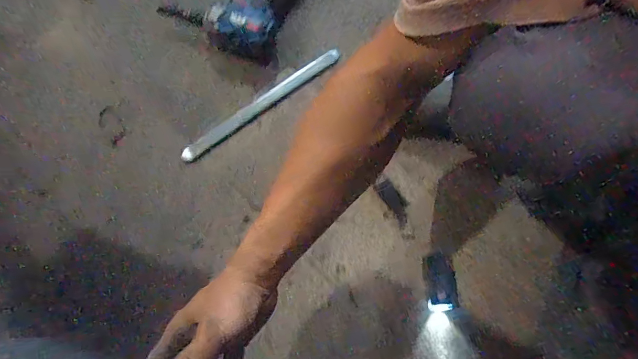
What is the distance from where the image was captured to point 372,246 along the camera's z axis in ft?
1.811

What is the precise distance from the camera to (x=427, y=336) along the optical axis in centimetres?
52.4

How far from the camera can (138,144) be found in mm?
530

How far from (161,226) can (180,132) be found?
0.454ft

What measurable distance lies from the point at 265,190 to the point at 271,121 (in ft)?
0.357

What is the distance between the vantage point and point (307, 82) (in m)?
0.592

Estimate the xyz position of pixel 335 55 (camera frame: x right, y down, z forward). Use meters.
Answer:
(0.026, -0.200, 0.610)

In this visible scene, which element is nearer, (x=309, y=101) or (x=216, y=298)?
(x=216, y=298)

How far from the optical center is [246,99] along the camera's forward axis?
572mm

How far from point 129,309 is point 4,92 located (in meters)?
0.332

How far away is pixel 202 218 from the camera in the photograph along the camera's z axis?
53.0 centimetres

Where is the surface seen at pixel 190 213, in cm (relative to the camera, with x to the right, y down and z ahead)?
(-18.4, 4.9, 52.9)

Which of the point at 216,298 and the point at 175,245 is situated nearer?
the point at 216,298

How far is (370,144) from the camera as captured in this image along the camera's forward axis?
330 mm

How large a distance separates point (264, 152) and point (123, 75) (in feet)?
0.758

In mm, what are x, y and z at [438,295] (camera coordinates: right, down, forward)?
(165, 161, 528)

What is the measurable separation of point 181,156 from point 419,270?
37.9 cm

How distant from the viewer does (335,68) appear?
0.602 m

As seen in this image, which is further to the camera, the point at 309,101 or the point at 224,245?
the point at 309,101

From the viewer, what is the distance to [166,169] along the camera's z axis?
1.741 feet

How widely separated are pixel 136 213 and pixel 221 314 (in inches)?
10.94
